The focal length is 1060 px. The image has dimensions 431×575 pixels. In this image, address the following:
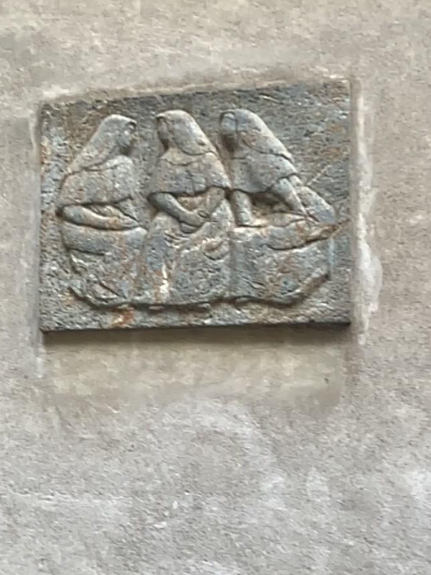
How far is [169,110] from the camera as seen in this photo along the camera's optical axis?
264 centimetres

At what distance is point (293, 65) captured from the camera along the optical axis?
104 inches

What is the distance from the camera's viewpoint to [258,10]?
2.67m

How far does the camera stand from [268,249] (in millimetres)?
2527

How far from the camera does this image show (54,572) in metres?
2.53

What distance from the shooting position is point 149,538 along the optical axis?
8.23 ft

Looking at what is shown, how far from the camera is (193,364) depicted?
2.55 metres

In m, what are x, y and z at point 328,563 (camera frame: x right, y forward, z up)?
(0.26, 2.42, -0.64)

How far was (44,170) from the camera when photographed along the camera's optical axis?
8.75ft

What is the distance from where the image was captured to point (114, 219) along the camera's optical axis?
2.61m
